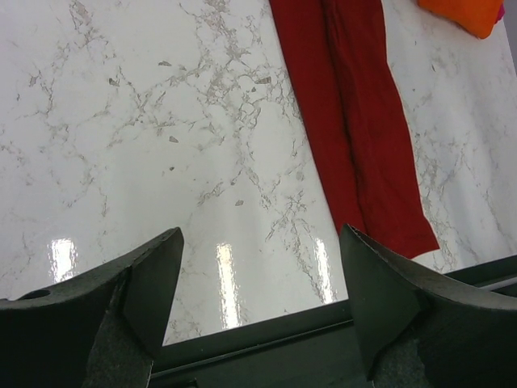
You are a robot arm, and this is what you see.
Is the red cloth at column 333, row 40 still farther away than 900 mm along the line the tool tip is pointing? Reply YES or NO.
NO
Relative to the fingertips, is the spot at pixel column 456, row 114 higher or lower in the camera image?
higher
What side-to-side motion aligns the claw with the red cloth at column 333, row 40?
105 mm to the right
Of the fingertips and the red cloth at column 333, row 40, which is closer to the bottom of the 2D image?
the fingertips
